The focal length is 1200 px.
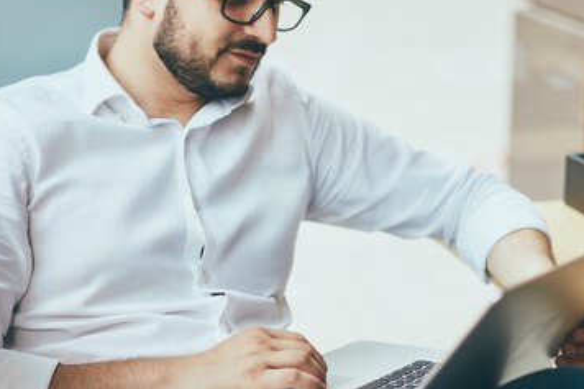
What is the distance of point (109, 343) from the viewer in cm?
144

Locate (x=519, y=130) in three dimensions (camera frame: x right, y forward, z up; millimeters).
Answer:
(718, 3794, 202)

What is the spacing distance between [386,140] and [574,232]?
30cm

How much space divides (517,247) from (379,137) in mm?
290

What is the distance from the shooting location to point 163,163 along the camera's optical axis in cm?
151

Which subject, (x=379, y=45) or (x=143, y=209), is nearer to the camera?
(x=143, y=209)

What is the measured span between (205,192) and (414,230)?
0.36 m

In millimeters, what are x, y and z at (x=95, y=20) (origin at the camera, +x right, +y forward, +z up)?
(-279, 1696, 247)

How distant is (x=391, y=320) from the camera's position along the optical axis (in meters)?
3.09

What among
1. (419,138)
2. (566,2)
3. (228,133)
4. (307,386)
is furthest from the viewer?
(419,138)

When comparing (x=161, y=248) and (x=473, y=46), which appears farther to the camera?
(x=473, y=46)

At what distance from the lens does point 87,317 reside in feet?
4.75

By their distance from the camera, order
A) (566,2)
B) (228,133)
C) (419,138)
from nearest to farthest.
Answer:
(228,133), (566,2), (419,138)

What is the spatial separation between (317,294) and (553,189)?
880mm

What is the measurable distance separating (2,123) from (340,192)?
1.70ft

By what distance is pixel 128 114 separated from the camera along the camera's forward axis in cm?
152

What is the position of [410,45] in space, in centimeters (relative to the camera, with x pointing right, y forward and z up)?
(67, 678, 85)

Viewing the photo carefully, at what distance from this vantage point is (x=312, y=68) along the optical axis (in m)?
5.93

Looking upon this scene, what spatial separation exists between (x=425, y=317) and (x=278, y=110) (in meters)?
1.58

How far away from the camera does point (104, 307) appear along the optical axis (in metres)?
1.45

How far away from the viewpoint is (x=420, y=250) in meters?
3.60

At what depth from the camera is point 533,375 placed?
1.30m

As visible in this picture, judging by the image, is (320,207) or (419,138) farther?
(419,138)
